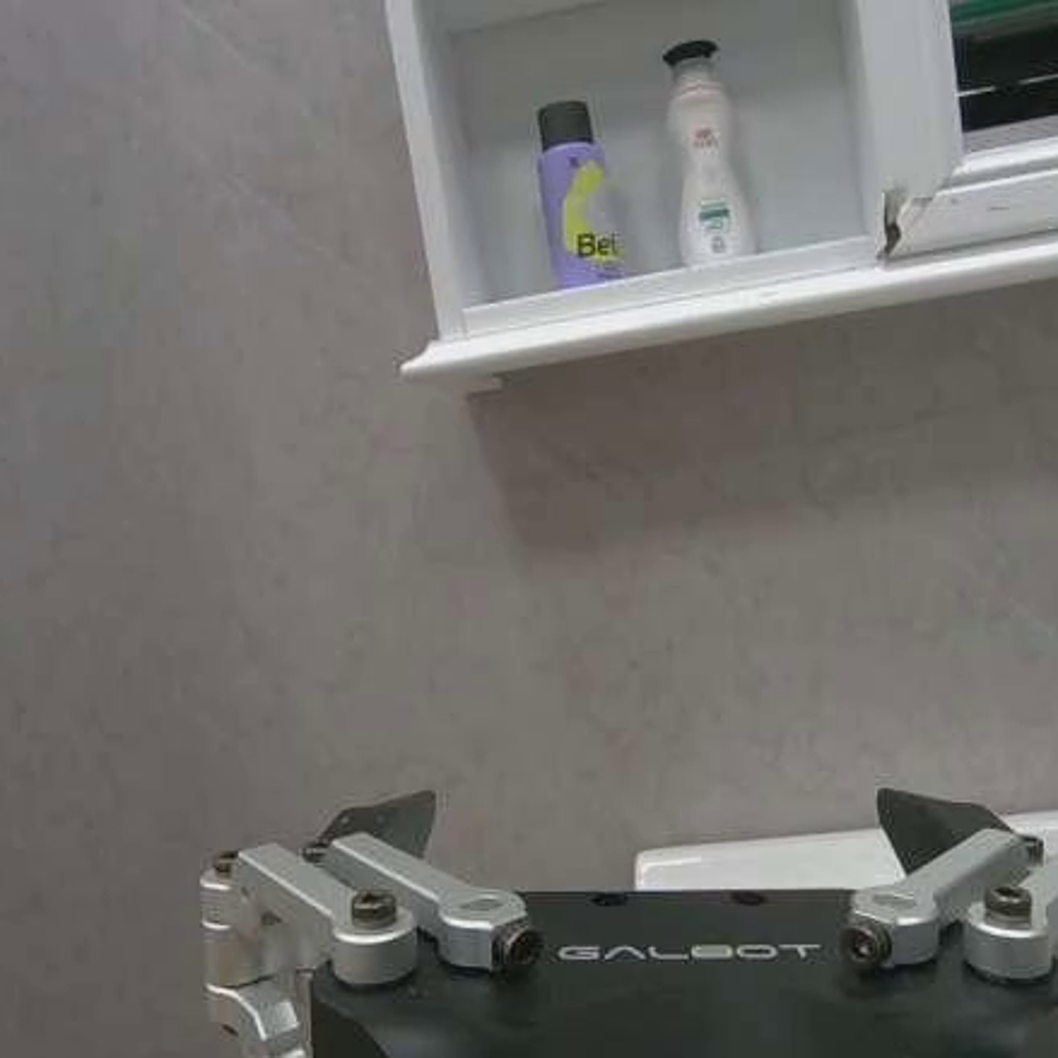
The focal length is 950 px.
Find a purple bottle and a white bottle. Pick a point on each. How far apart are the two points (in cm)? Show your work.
Purple bottle: pixel (582, 227), depth ≈ 60.0 cm
White bottle: pixel (714, 210), depth ≈ 60.4 cm
Gap across the image ≈ 8.6 cm
Depth gap = 60.4 - 60.0 = 0.4 cm
Straight-line distance = √(gap across the image² + depth gap²) = √(8.6² + 0.4²) = 8.6 cm
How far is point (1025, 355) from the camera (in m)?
0.64
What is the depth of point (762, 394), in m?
0.67
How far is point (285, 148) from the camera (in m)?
0.70
